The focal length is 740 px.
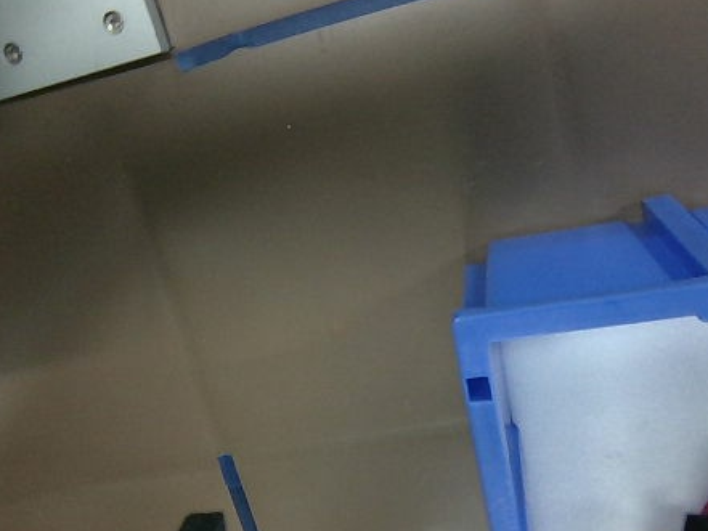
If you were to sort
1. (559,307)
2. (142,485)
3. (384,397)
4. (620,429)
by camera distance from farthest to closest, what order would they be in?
(142,485), (384,397), (620,429), (559,307)

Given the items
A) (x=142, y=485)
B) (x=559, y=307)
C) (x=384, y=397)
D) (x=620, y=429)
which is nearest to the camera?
(x=559, y=307)

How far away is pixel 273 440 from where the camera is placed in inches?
17.69

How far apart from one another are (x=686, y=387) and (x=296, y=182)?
23.2 cm

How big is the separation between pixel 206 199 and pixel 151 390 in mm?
126

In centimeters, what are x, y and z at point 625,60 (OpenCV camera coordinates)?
(13.1, -9.9, 35.8)

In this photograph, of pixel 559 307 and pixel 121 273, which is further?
pixel 121 273

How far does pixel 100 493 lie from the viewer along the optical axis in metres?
0.48

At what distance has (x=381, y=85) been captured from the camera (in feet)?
1.25

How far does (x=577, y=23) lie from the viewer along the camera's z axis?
14.04 inches

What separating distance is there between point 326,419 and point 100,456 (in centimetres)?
15.1

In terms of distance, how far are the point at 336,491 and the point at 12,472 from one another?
21.6cm

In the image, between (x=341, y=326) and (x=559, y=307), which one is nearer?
(x=559, y=307)

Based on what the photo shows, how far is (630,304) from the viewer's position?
253 millimetres

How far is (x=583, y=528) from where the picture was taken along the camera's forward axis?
0.41 metres

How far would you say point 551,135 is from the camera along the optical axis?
0.37 m

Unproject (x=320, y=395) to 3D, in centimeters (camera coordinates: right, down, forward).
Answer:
(-2.0, 7.7, 43.6)

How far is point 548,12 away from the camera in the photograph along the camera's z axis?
1.173 ft

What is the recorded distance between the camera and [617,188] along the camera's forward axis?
0.38 meters

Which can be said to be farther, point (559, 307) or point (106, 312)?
point (106, 312)

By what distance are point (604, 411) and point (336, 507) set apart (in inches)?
6.87

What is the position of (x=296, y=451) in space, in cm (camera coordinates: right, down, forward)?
(-3.5, 11.3, 44.9)

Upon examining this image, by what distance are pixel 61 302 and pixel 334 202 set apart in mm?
177
